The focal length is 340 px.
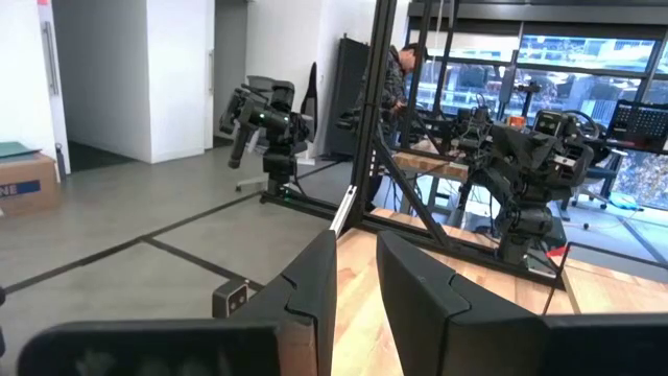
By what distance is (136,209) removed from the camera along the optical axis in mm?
2698

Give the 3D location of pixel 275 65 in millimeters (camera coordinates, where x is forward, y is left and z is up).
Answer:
(4194, 708, 1489)

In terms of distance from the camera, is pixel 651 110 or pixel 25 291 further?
pixel 651 110

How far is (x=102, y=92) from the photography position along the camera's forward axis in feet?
12.05

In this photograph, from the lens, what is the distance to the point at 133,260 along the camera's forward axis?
205.5cm

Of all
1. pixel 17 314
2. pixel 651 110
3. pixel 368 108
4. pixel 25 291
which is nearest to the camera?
pixel 368 108

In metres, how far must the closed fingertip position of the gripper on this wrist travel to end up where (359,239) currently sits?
0.69

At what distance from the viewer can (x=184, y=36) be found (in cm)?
359.2

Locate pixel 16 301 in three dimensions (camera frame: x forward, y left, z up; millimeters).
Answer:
(1633, 1527, -555)

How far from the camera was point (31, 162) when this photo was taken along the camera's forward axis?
2.47 meters

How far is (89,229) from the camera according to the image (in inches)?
91.95

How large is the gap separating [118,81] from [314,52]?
7.010ft

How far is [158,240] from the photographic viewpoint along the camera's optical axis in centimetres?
230.5

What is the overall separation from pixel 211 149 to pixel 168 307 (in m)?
3.38

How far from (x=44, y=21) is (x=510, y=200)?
3.62m

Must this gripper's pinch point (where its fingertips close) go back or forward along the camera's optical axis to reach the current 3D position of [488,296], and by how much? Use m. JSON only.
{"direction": "back", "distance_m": 0.042}

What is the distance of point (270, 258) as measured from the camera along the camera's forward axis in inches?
86.29

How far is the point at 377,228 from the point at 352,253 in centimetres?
13.2

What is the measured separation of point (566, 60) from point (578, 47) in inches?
6.04

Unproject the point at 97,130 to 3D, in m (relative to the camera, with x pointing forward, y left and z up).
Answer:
(3.861, 2.683, 0.643)

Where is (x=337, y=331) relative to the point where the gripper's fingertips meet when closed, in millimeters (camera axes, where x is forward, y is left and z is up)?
(385, 3, -192)

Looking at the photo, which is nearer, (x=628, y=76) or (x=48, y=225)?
(x=48, y=225)

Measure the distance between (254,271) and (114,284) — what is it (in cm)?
74.3

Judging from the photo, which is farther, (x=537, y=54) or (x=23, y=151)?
(x=537, y=54)

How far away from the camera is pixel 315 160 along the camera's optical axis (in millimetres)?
4699

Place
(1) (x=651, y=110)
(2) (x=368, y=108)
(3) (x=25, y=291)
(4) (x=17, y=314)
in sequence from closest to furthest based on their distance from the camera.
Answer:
(2) (x=368, y=108) → (4) (x=17, y=314) → (3) (x=25, y=291) → (1) (x=651, y=110)

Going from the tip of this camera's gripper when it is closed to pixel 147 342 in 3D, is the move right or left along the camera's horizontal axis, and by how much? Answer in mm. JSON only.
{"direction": "left", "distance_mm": 30}
